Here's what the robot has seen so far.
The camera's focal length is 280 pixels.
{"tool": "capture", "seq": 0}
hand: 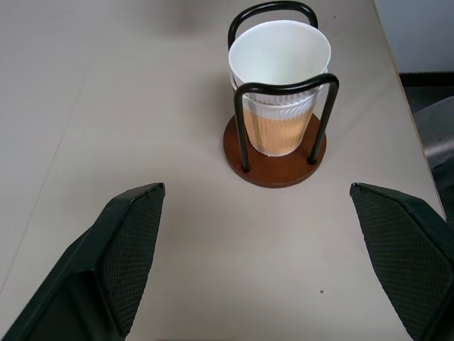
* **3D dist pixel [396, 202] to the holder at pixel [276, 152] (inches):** 7.5
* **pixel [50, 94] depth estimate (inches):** 14.2
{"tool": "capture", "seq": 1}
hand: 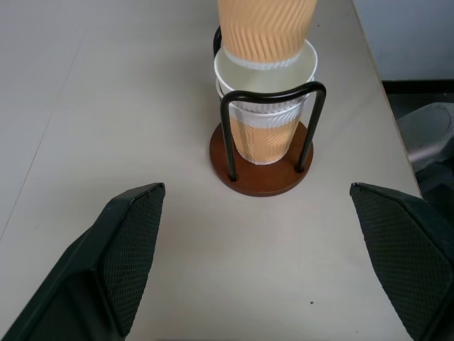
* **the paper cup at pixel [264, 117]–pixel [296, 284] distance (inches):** 5.5
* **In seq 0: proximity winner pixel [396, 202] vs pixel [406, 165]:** pixel [396, 202]
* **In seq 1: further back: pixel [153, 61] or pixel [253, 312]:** pixel [153, 61]
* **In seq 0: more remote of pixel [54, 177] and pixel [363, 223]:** pixel [54, 177]
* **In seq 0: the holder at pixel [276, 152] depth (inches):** 10.4
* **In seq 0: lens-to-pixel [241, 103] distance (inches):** 7.7
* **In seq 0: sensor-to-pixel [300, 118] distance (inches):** 8.6
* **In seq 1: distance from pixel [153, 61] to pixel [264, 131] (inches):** 8.8
